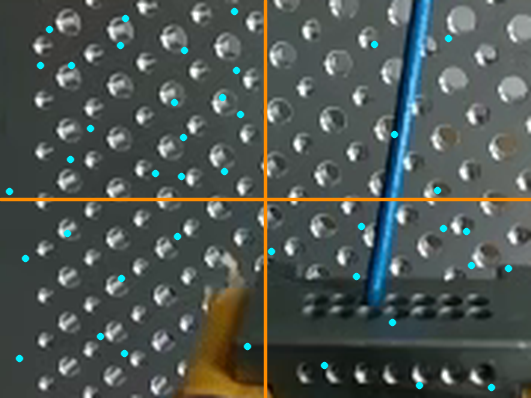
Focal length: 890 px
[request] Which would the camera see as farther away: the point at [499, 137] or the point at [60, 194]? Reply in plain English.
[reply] It's the point at [60, 194].
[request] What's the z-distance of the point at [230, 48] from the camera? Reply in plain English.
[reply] Depth: 31.9 cm.
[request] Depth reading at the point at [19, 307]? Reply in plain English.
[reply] About 37.9 cm from the camera.
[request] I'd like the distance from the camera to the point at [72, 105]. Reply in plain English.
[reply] It's roughly 34.3 cm from the lens.
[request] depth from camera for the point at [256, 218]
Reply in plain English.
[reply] Close to 33.2 cm.
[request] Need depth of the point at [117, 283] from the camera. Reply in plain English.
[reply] Depth: 36.4 cm.
